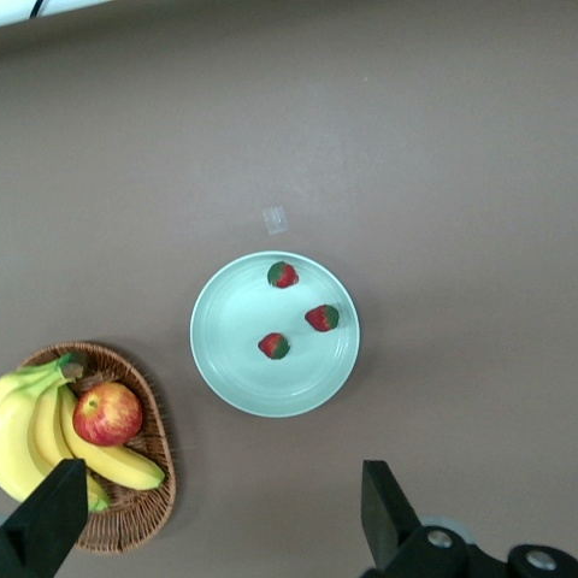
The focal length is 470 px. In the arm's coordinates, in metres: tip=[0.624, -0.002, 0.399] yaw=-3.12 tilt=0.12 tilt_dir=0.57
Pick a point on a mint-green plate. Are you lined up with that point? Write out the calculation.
Mint-green plate: pixel (236, 310)
Spot straight below the gripper: (281, 295)
Offset right in the picture: about -0.055 m
Offset up in the picture: about -0.017 m
Picture right, in the arm's axes = (cos(yaw), sin(yaw)) = (cos(-3.12), sin(-3.12)) = (-1.000, -0.022)
Picture up, in the arm's axes = (-sin(yaw), cos(yaw)) = (0.022, -1.000)
Move = offset right * picture right + offset up * picture up = -0.055 * (-1.000, -0.022) + (-0.017) * (0.022, -1.000) = (0.055, 0.018) m
New position = tip + move = (0.624, -0.002) + (0.055, 0.018) = (0.679, 0.016) m
Distance to move = sqrt(0.055^2 + 0.018^2) = 0.058 m
Lined up (within 0.02 m)? 0.058 >= 0.02, so no
